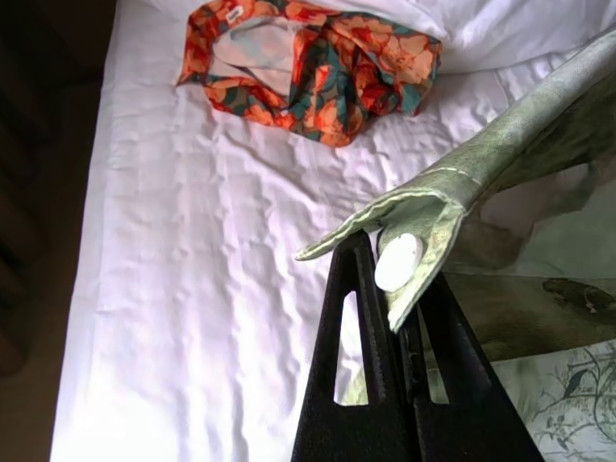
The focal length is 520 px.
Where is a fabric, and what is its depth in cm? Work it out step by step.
Location: (334, 68)
Opposite edges: (289, 130), (323, 8)
Size in the image = √((323 - 289)² + (130 - 8)²) = 127 px
Physical size ≈ 20.0 cm
Distance from the camera = focal length × physical size / size in the image = 520 × 20.0 / 127 = 81.9 cm
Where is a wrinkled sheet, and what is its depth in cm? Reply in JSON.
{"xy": [215, 189], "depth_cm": 78.8}
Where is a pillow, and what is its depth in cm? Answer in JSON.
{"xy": [505, 18], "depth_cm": 82.8}
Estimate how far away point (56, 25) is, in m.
1.676
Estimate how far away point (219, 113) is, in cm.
88.1
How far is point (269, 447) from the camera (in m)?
0.571
